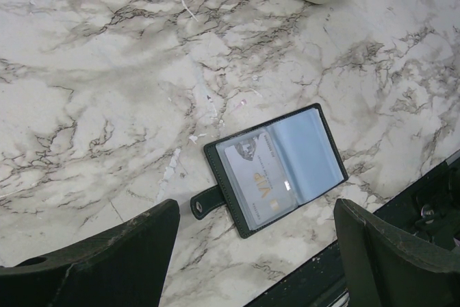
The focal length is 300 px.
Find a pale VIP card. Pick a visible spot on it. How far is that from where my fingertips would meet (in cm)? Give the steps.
Where the fingertips would meet: pixel (258, 205), depth ~ 14.9 cm
Pale VIP card: pixel (252, 155), depth ~ 31.1 cm
Forward = object depth - fingertip depth = 31.1 - 14.9 = 16.2 cm
Right of the fingertips ~ -1.4 cm
Down from the fingertips ~ -3.1 cm
Distance = sqrt(forward**2 + right**2 + down**2) = sqrt(16.2**2 + (-1.4)**2 + (-3.1)**2) = 16.6 cm
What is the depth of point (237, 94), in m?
0.321
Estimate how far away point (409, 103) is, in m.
0.456
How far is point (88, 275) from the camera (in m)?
0.074
